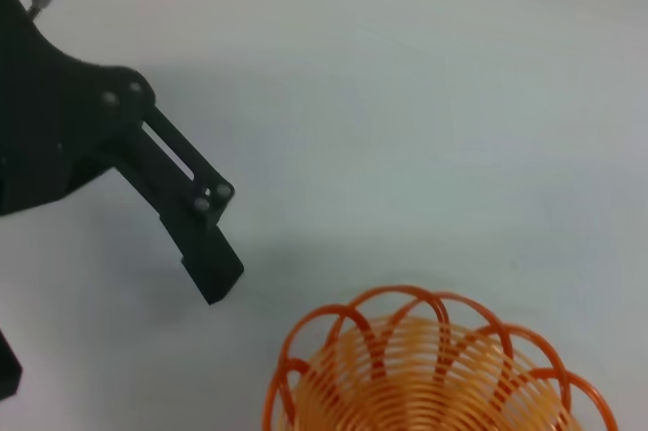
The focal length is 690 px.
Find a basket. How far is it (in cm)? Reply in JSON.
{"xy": [414, 408], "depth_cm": 26.6}
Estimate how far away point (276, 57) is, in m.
0.405
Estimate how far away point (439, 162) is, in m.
0.367
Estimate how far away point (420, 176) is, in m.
0.359
